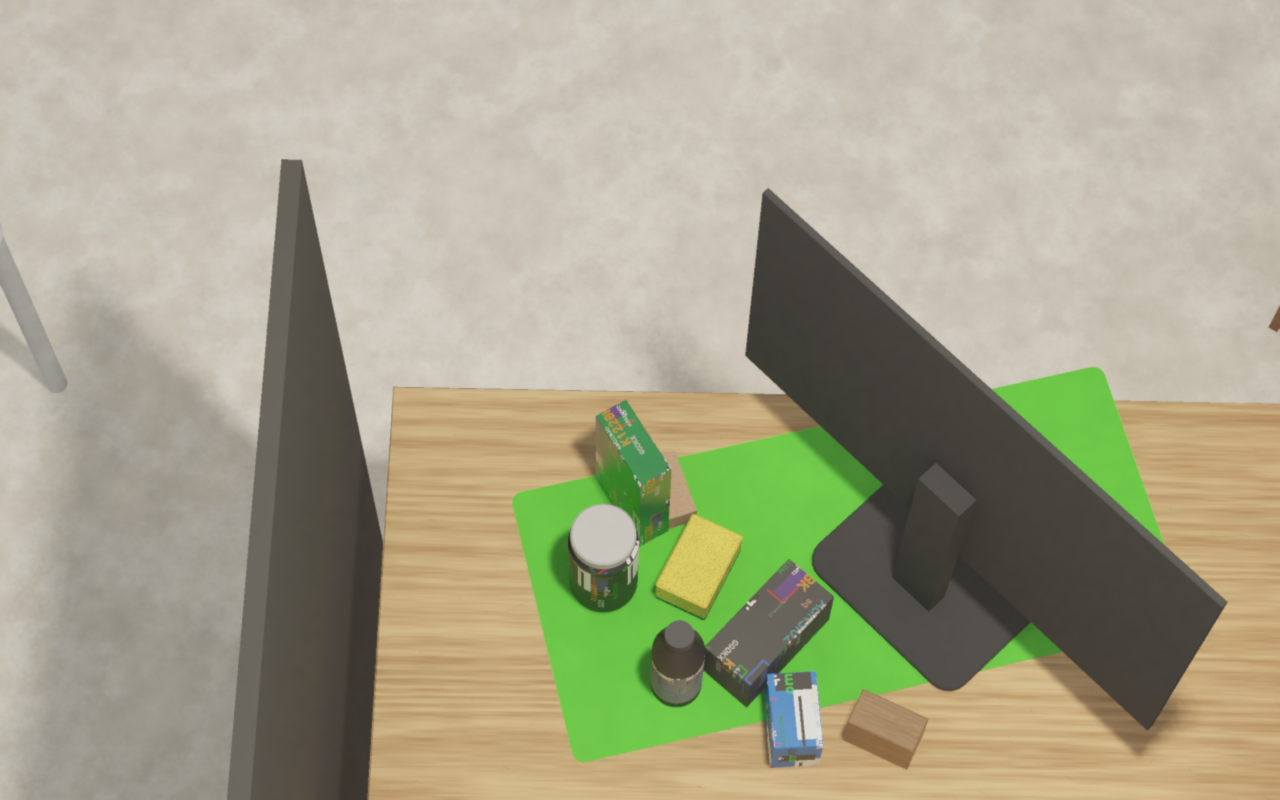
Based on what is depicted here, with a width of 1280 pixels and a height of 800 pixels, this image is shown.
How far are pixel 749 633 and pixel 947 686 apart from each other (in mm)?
224

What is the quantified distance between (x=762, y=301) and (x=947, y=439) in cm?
25.7

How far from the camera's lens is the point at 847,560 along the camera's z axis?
2836 millimetres

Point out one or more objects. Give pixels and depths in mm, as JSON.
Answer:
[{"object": "block", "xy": [885, 729], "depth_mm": 2701}, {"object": "box", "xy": [633, 471], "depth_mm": 2701}]

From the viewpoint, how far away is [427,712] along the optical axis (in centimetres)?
277.1

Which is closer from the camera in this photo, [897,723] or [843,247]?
[897,723]

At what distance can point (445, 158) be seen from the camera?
3749 millimetres

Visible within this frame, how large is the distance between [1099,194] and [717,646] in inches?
50.56

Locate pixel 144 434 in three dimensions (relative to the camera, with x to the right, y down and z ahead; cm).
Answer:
(-67.4, 4.7, 356.3)

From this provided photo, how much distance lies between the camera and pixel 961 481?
2.577m

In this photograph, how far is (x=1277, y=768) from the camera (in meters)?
2.755

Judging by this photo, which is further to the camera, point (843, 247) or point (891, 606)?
point (843, 247)

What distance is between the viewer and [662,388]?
3.600 meters

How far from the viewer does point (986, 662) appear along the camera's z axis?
2790 millimetres

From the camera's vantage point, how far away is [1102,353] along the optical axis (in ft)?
11.907

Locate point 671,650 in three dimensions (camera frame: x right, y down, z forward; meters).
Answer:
(0.032, 0.254, 2.658)

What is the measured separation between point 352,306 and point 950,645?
1189 millimetres

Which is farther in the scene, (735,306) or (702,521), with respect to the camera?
(735,306)
